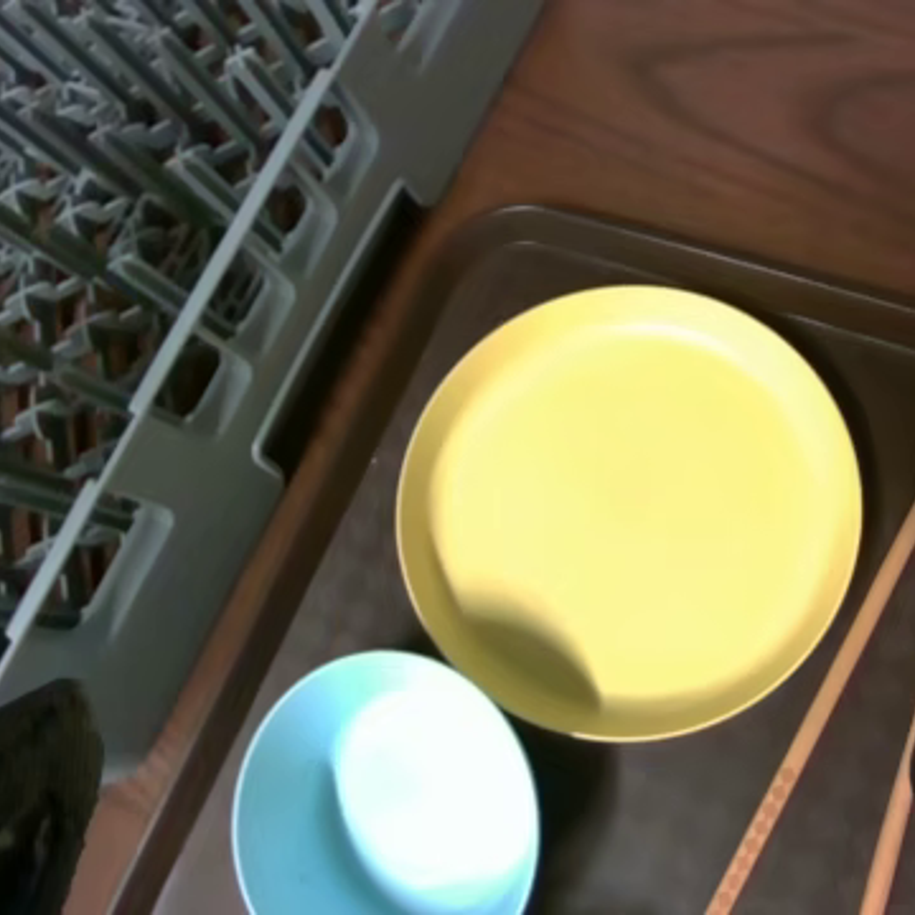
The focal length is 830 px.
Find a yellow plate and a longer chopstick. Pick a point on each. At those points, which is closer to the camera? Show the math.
Yellow plate: at (631, 491), depth ≈ 34.6 cm
Longer chopstick: at (906, 537), depth ≈ 31.1 cm
Depths: 31.1 < 34.6
Closer: longer chopstick
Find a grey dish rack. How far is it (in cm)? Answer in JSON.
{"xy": [21, 293], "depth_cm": 45.6}
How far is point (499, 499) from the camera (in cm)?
36.0
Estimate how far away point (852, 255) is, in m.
0.352
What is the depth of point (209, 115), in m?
0.465
